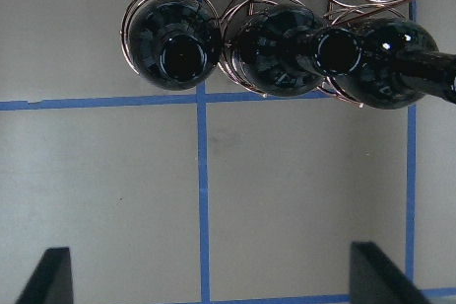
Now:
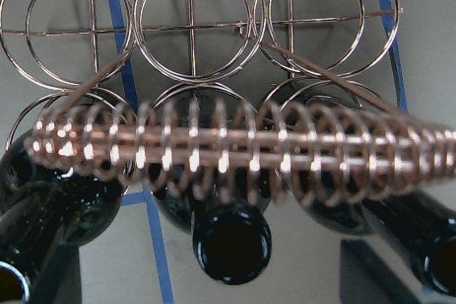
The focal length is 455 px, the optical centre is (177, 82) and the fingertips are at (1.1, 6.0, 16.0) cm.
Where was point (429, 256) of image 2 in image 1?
[454, 79]
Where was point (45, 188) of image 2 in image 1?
[177, 29]
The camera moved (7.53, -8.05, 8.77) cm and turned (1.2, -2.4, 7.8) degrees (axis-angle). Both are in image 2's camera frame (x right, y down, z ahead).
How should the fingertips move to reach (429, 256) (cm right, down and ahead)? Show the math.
Same point in image 1: (454, 79)
Lens distortion: small
With the camera's turn undone = (454, 79) rotated by (-1.2, 2.4, -7.8) degrees = (478, 49)
Disparity in y = 49 - 256 = -207 px
Pixels from centre = 49 - 82 = -33 px
Depth = (focal length * move down - pixels from centre * move ahead) / disparity = (455 * (-8.05) - (-33) * 8.77) / (-207) = (-3662.75 - (-289.41)) / (-207) = -3373.34 / (-207) = 16.3 cm
Right of the camera = (x - centre x) * depth / focal length = (429 - 177) * 16.3 / 455 = 9.0 cm
Down from the camera = (y - centre y) * depth / focal length = (256 - 82) * 16.3 / 455 = 6.2 cm
From the fingertips = (right, down, depth) - fingertips = (9.0, 6.2, 16.3) - (1.1, 6.0, 16.0) = (7.9, 0.2, 0.3) cm
Is that point where the fingertips would close? no
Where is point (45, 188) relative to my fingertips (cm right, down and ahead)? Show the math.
Same point in image 1: (177, 29)
Lens distortion: small
With the camera's turn undone = (177, 29) rotated by (-1.2, 2.4, -7.8) degrees = (189, 38)
Disparity in y = 38 - 188 = -150 px
Pixels from centre = 38 - 82 = -44 px
Depth = (focal length * move down - pixels from centre * move ahead) / disparity = (455 * (-8.05) - (-44) * 8.77) / (-150) = (-3662.75 - (-385.88)) / (-150) = -3276.87 / (-150) = 21.8 cm
Right of the camera = (x - centre x) * depth / focal length = (45 - 177) * 21.8 / 455 = -6.3 cm
Down from the camera = (y - centre y) * depth / focal length = (188 - 82) * 21.8 / 455 = 5.1 cm
From the fingertips = (right, down, depth) - fingertips = (-6.3, 5.1, 21.8) - (1.1, 6.0, 16.0) = (-7.4, -0.9, 5.8) cm
Is that point where the fingertips would close? no
